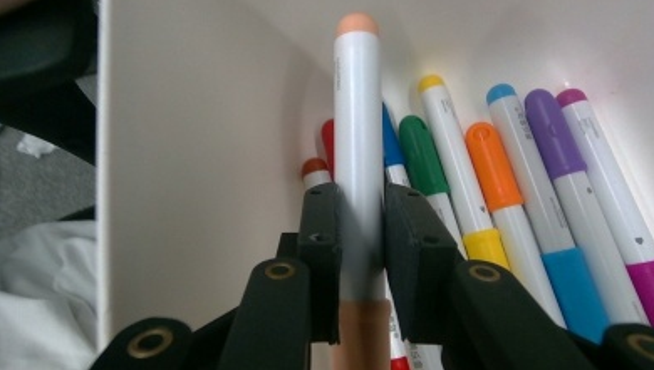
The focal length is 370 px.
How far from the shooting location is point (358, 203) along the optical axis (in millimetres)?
94

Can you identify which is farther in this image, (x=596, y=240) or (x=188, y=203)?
(x=596, y=240)

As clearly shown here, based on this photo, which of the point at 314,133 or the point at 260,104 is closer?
the point at 260,104

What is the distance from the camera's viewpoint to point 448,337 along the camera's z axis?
0.072 metres

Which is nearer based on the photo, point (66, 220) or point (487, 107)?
point (487, 107)

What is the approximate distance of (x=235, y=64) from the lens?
13.4 cm

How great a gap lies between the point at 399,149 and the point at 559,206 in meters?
0.080

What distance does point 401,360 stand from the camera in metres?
0.170

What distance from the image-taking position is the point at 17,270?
0.343 m

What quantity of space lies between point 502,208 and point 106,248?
0.537 ft

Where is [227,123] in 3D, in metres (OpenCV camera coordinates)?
(-0.034, -0.021, 0.125)

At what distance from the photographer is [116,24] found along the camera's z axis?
8.3 cm

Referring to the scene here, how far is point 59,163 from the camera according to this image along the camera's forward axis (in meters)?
1.090

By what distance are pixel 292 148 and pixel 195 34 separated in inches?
2.98

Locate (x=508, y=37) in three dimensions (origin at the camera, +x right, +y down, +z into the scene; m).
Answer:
(0.093, -0.075, 0.185)

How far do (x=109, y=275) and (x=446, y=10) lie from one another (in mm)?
170

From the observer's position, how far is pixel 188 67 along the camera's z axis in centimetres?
10.8
